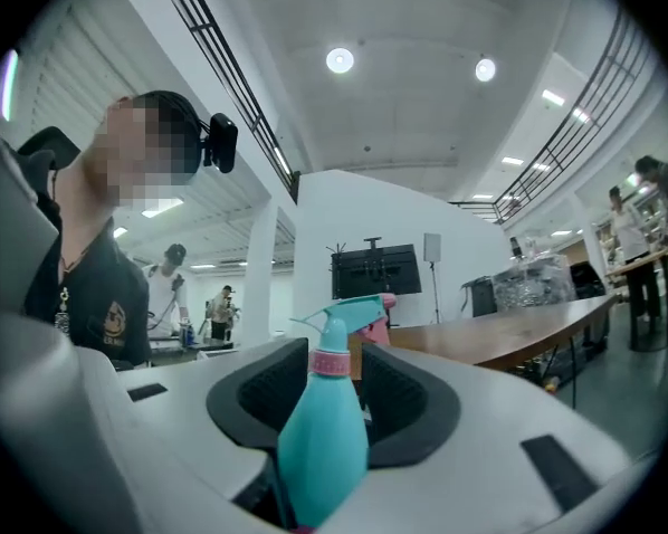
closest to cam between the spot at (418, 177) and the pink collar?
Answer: The pink collar.
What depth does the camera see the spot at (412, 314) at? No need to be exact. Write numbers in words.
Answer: Two hundred eighteen centimetres.
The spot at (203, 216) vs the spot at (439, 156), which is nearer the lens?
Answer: The spot at (203, 216).
